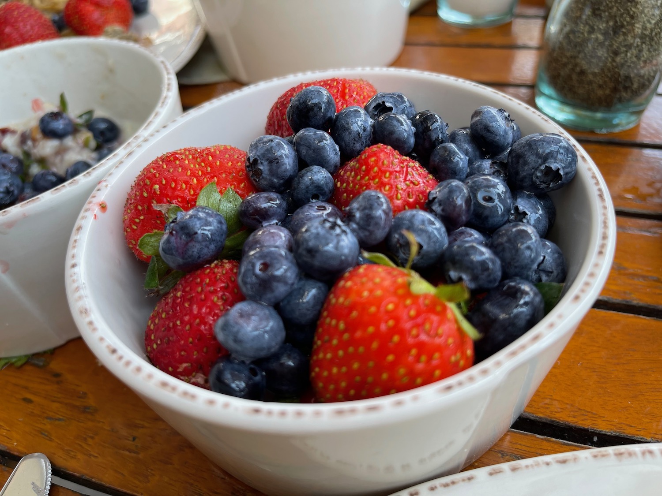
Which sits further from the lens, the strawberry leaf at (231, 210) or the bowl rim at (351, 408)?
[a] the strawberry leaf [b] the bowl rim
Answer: [a]
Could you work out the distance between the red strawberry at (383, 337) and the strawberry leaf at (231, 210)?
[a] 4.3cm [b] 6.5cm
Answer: [b]
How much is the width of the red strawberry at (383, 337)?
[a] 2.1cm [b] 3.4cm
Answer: [b]
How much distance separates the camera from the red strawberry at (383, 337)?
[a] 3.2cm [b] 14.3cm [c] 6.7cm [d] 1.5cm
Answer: [b]
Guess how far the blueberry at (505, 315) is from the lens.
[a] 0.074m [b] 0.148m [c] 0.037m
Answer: [b]
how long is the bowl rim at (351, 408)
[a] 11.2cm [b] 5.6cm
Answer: [a]
